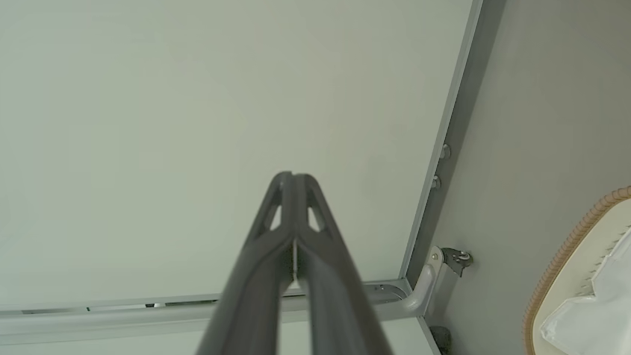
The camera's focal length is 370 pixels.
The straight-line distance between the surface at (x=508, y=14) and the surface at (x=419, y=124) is 10 inches.
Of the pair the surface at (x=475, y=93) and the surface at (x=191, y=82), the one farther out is the surface at (x=475, y=93).
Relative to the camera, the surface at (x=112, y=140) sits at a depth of 26 inches.
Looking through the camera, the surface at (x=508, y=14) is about 27 inches away.
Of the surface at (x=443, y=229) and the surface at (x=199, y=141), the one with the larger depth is the surface at (x=443, y=229).
